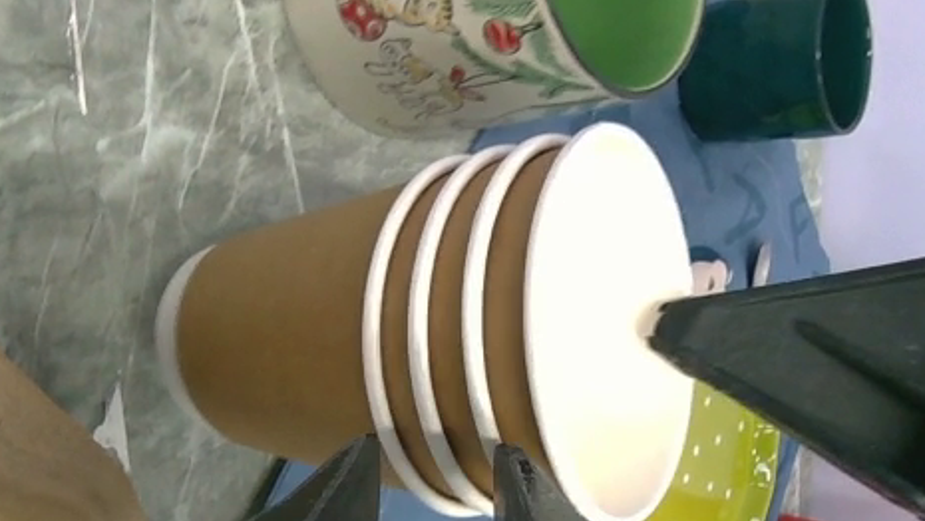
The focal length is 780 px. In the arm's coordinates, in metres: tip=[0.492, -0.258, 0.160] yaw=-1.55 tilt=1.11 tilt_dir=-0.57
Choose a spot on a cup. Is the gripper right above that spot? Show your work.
Cup: at (782, 54)
Where the gripper would land: (119, 407)
Error right in the picture ≈ 0.323 m
Error up in the picture ≈ 0.175 m
Picture right, in the arm's axes = (cos(yaw), sin(yaw)) = (cos(-1.55), sin(-1.55)) = (0.021, -1.000)
Picture up, in the arm's axes = (-sin(yaw), cos(yaw)) = (1.000, 0.021)
Move = error right × picture right + error up × picture up = 0.323 × (0.021, -1.000) + 0.175 × (1.000, 0.021) = (0.182, -0.319) m
Goal = tip + move = (0.492, -0.258) + (0.182, -0.319) = (0.674, -0.577) m
Length of the move = √(0.182² + (-0.319)²) = 0.367 m
Lined up (within 0.02 m)? 0.367 ≥ 0.02, so no
